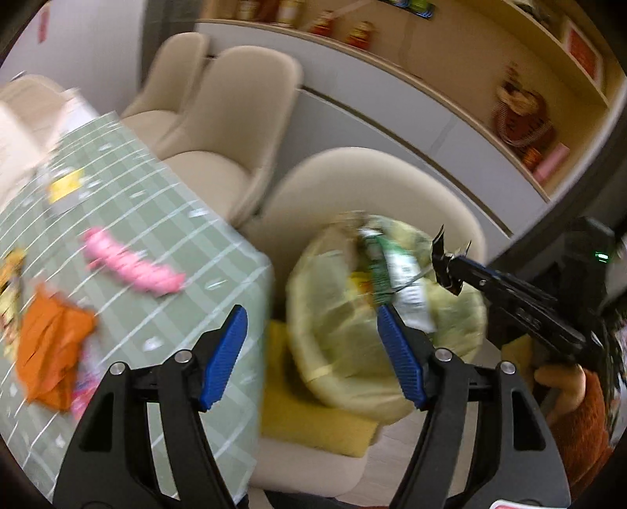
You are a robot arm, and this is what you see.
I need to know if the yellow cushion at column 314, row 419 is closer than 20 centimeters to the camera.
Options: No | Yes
No
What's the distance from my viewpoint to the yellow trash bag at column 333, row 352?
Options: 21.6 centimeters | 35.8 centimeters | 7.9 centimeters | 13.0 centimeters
21.6 centimeters
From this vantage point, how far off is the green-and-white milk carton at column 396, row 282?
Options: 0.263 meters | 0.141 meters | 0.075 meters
0.263 meters
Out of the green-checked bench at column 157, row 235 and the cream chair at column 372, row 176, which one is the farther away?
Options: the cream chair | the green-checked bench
the cream chair
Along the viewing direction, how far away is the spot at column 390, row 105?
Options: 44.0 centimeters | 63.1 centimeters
63.1 centimeters
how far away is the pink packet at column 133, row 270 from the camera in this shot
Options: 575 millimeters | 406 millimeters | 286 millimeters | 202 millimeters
202 millimeters
